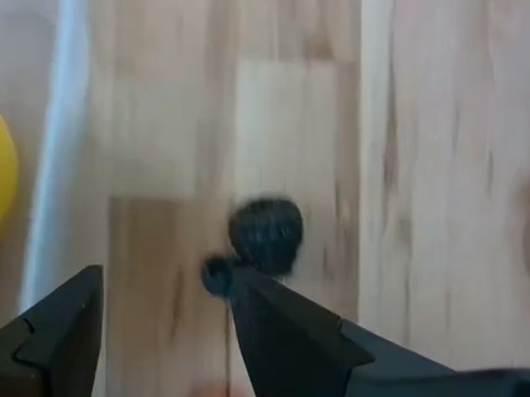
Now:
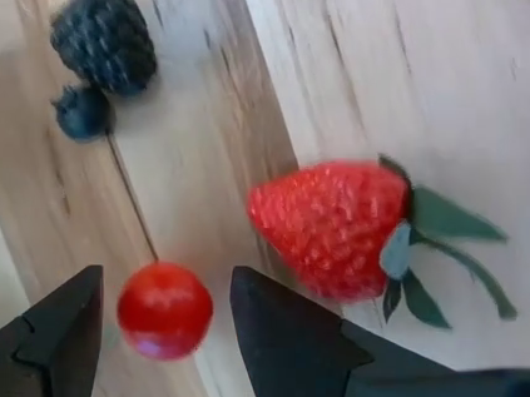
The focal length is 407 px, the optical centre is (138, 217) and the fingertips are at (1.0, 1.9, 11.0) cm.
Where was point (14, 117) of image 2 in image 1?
[157, 250]
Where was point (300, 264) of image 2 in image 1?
out of view
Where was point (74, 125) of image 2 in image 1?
[215, 283]
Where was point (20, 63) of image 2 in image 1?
[181, 210]
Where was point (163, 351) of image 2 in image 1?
out of view
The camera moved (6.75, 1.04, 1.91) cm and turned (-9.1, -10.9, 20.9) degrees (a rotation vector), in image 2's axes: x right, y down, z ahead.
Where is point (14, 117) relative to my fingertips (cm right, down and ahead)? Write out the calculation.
In image 1: (157, 250)
Lens distortion: small
Corrected for the turn = (157, 250) rotated by (9.1, 10.9, -20.9) degrees = (234, 163)
Shift in x = 234 - 14 = 220 px
Pixels from centre = 234 - 138 = 96 px
Depth = (focal length * move right - pixels from centre * move ahead) / shift = (407 * 6.75 - 96 * 1.91) / 220 = (2747.25 - 183.36) / 220 = 2563.89 / 220 = 11.7 cm
Right of the camera = (x - centre x) * depth / focal length = (14 - 138) * 11.7 / 407 = -3.6 cm
Down from the camera = (y - centre y) * depth / focal length = (117 - 217) * 11.7 / 407 = -2.9 cm
Offset = (right, down, depth) - fingertips = (-3.6, -2.9, 11.7) - (1.0, 1.9, 11.0) = (-4.6, -4.8, 0.7) cm
Between the fingers? no
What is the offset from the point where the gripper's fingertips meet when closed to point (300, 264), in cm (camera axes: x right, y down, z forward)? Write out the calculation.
In image 1: out of view, so can't triangulate
Depth ≈ 9.0 cm
Right of the camera = (x - centre x) * depth / focal length = (300 - 138) * 9.0 / 407 = 3.6 cm
Down from the camera = (y - centre y) * depth / focal length = (264 - 217) * 9.0 / 407 = 1.0 cm
Offset = (right, down, depth) - fingertips = (3.6, 1.0, 9.0) - (1.0, 1.9, 11.0) = (2.6, -0.9, -2.0) cm
Between the fingers? maybe
